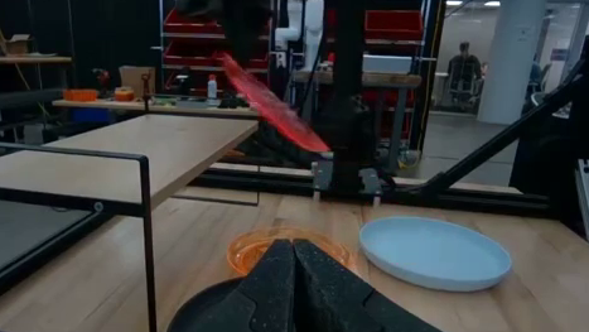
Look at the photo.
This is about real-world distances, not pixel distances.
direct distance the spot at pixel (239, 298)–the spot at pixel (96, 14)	402 cm
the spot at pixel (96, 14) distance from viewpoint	346 cm
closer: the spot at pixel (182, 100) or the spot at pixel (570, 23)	the spot at pixel (182, 100)
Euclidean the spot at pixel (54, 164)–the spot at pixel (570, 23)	446 cm
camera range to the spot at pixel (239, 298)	7 cm
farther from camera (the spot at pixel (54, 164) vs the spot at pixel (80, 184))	the spot at pixel (54, 164)
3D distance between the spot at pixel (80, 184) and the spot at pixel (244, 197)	45 cm
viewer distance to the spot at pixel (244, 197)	75 cm
